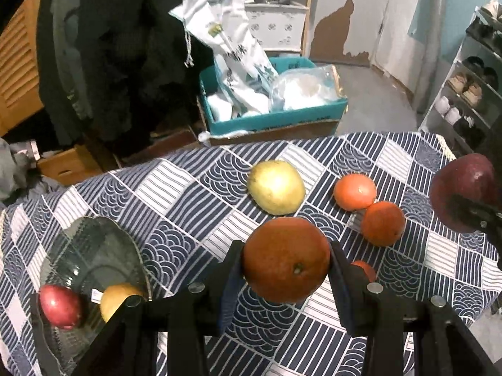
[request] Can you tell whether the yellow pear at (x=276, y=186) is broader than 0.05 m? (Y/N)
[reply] Y
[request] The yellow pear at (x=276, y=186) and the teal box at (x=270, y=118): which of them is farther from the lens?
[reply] Farther: the teal box
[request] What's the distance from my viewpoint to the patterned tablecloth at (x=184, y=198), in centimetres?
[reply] About 28.7 cm from the camera.
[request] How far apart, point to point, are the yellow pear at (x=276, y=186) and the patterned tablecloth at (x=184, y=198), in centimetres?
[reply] 13.1 cm
